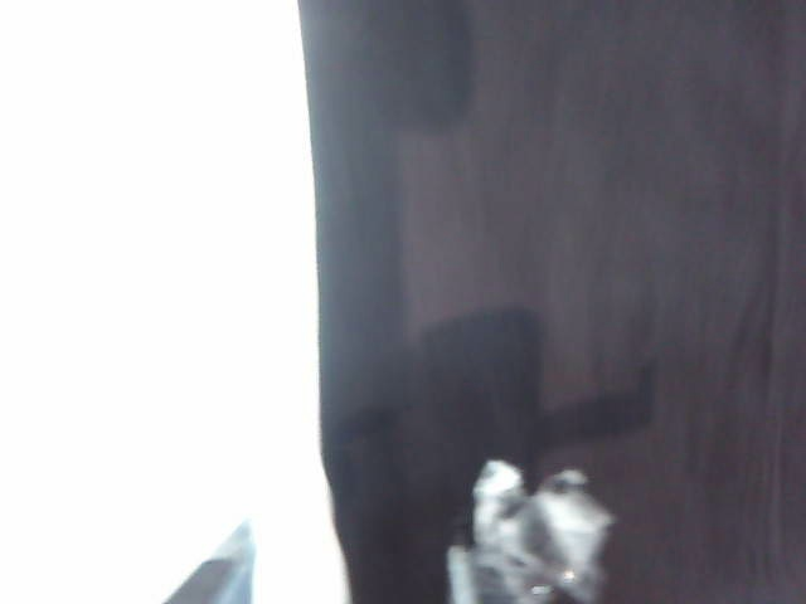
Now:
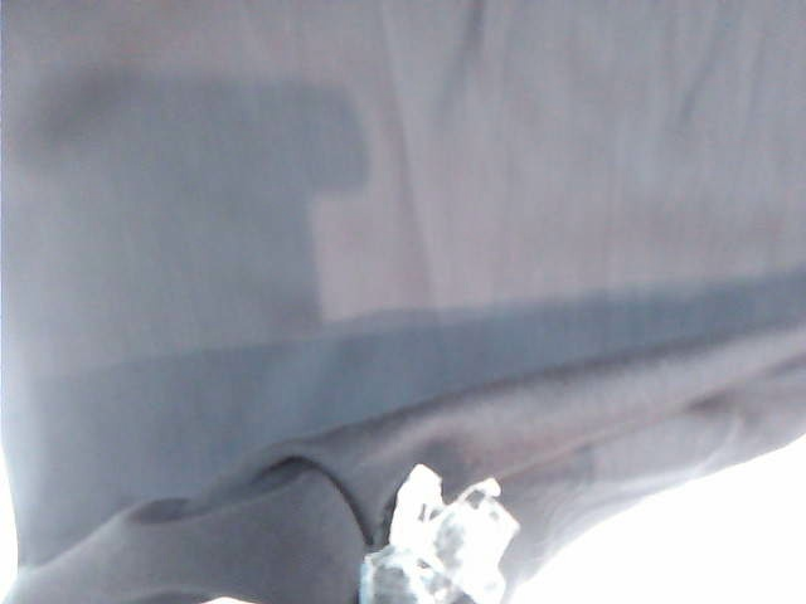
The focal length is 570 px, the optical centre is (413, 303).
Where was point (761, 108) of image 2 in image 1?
out of view
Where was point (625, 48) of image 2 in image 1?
out of view
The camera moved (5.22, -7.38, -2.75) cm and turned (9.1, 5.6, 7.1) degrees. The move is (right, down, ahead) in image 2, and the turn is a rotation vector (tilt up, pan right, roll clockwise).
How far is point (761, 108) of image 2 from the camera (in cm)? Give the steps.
Same point in image 1: out of view, so can't triangulate
Depth ≈ 25.9 cm
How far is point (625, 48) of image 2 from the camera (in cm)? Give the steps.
Same point in image 1: out of view, so can't triangulate
Depth ≈ 22.0 cm
